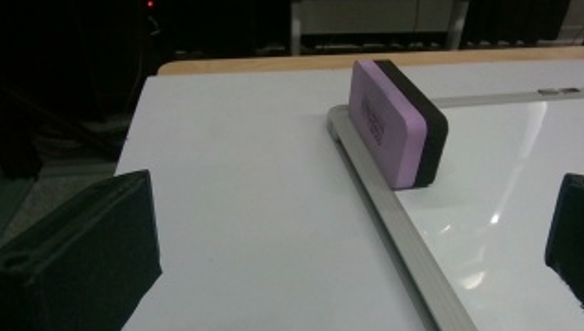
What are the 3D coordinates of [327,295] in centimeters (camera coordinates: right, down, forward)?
(1.8, 6.6, 20.2)

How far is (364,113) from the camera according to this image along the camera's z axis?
0.30m

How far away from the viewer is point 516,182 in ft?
0.87

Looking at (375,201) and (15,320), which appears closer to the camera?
(15,320)

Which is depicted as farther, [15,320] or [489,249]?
[489,249]

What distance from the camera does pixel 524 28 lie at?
230.0 centimetres

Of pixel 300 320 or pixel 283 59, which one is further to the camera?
pixel 283 59

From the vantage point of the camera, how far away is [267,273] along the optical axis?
0.702 feet

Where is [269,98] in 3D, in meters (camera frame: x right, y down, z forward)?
(-0.022, -0.065, 0.388)

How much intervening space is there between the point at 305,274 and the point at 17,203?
4.296ft

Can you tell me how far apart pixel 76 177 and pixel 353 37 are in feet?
4.26

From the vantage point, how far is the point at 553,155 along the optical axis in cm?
29.2

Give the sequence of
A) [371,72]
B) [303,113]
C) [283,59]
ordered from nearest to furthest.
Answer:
[371,72], [303,113], [283,59]

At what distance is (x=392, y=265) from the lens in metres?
0.22

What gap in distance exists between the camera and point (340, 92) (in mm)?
400

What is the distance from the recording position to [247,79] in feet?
1.39

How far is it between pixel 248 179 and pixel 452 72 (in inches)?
11.46

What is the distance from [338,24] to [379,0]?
202mm

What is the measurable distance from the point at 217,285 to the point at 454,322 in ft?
0.39

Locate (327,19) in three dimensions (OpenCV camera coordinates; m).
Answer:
(0.161, -0.647, 1.767)

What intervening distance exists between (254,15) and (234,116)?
63.75 inches

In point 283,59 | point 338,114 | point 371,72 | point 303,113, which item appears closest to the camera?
point 371,72

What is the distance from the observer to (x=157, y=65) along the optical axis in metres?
1.50
